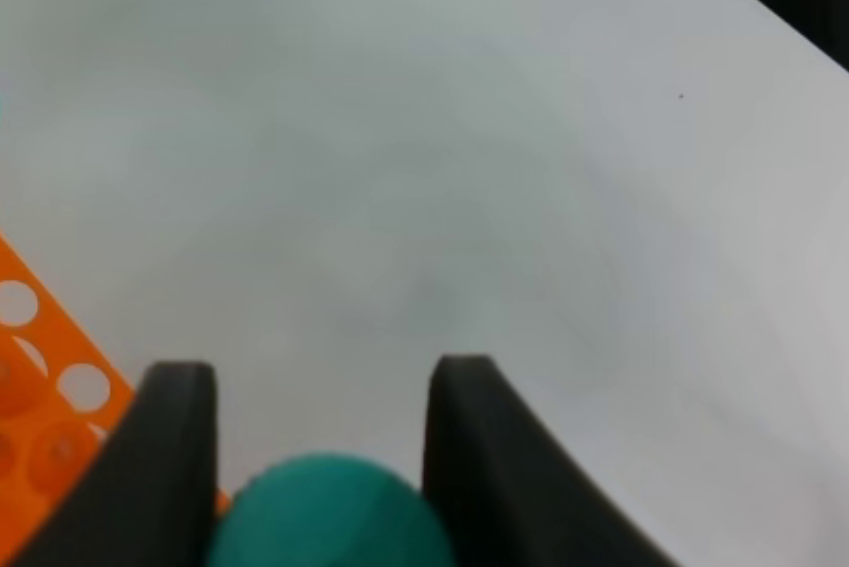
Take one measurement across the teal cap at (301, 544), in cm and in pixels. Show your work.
True size ≈ 1.8 cm
Endpoints: (212, 544), (449, 544)
Apparent size = 449 - 212 = 237 px
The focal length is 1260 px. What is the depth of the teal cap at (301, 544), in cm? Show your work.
Depth = focal length · true size / apparent size = 1260 · 1.8 / 237 = 9.6 cm
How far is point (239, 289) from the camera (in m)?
0.42
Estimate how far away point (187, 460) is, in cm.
10.0
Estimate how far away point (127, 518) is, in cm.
9.1
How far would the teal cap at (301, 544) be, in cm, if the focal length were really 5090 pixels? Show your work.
Depth = focal length · true size / apparent size = 5090 · 1.8 / 237 = 38.7 cm
